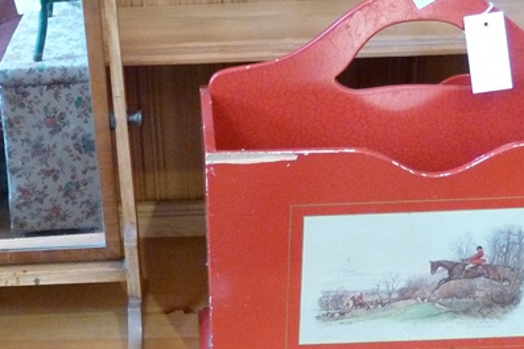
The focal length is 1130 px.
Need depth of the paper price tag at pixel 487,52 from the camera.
~97.4 cm

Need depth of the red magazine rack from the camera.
~95.0 cm

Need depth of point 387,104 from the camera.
~105.3 cm

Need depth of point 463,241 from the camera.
~96.6 cm

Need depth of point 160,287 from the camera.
~118.3 cm

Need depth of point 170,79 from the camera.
~121.2 cm

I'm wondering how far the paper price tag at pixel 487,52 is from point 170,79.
~36.2 cm

